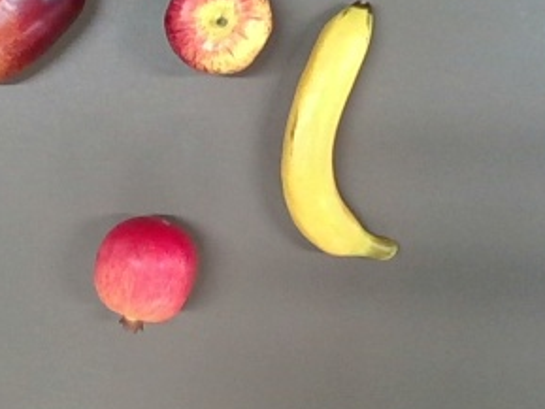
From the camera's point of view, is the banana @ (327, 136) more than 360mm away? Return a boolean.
true

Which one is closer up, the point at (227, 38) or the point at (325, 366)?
the point at (227, 38)

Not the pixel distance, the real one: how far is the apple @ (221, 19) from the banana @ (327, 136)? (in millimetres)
approximately 114mm

